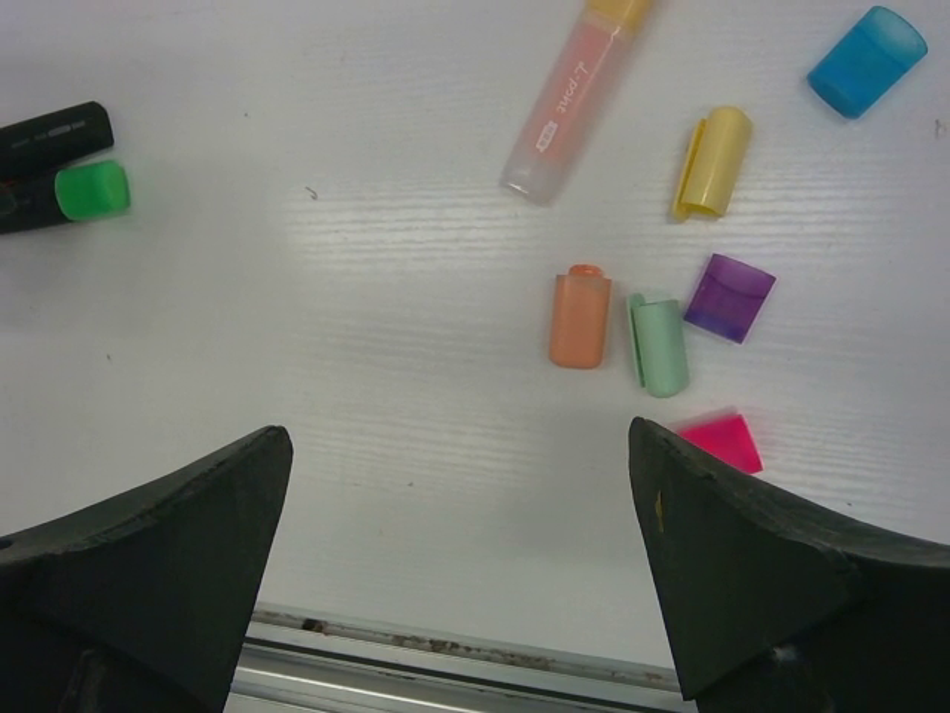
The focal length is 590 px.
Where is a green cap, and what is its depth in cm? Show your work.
Pixel: (91, 192)
Endpoints: (57, 199), (126, 184)
Span in pixels = √((126 − 57)² + (199 − 184)²) = 71 px
True span ≈ 3.7 cm
Depth = focal length × true span / span in pixels = 590 × 3.7 / 71 = 30.7 cm
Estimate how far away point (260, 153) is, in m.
0.293
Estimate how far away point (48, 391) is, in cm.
34.3
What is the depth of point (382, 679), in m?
0.319
